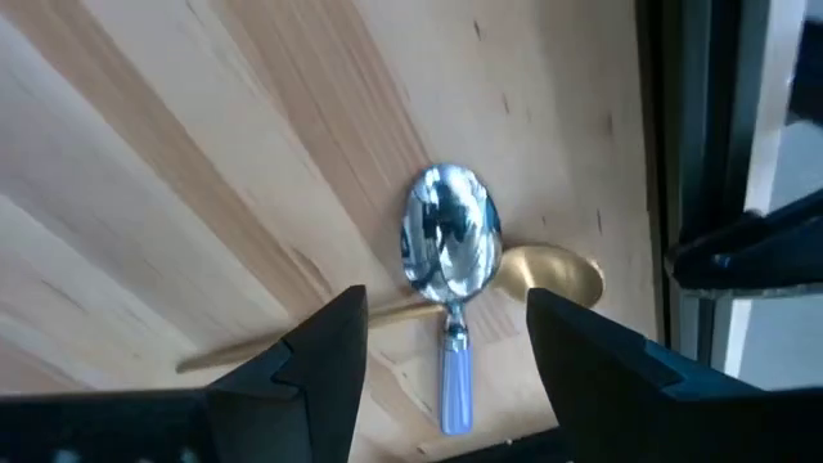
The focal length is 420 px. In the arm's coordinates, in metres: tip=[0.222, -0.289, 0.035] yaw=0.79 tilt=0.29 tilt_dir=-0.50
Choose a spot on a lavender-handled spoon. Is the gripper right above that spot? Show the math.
Lavender-handled spoon: at (449, 251)
Where the gripper would land: (442, 221)
Offset right in the image: about 0.003 m
Offset up in the image: about -0.011 m
Image right, in the arm's axes = (cos(yaw), sin(yaw)) = (cos(0.79), sin(0.79)) = (0.704, 0.710)
Image up, in the arm's axes = (-sin(yaw), cos(yaw)) = (-0.710, 0.704)
Move = offset right * image right + offset up * image up = 0.003 * (0.704, 0.710) + (-0.011) * (-0.710, 0.704) = (0.010, -0.006) m
New position = tip + move = (0.222, -0.289) + (0.010, -0.006) = (0.232, -0.295) m
Distance to move = sqrt(0.010^2 + (-0.006)^2) = 0.012 m
Lined up (within 0.02 m)? 0.012 < 0.02, so yes
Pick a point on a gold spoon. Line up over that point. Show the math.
Gold spoon: at (552, 273)
Where the gripper would land: (442, 221)
Offset right in the image: about 0.042 m
Offset up in the image: about -0.026 m
Image right, in the arm's axes = (cos(yaw), sin(yaw)) = (cos(0.79), sin(0.79)) = (0.704, 0.710)
Image up, in the arm's axes = (-sin(yaw), cos(yaw)) = (-0.710, 0.704)
Move = offset right * image right + offset up * image up = 0.042 * (0.704, 0.710) + (-0.026) * (-0.710, 0.704) = (0.048, 0.012) m
New position = tip + move = (0.222, -0.289) + (0.048, 0.012) = (0.270, -0.277) m
Distance to move = sqrt(0.048^2 + 0.012^2) = 0.049 m
Lined up before the move (within 0.02 m)? 0.049 >= 0.02, so no
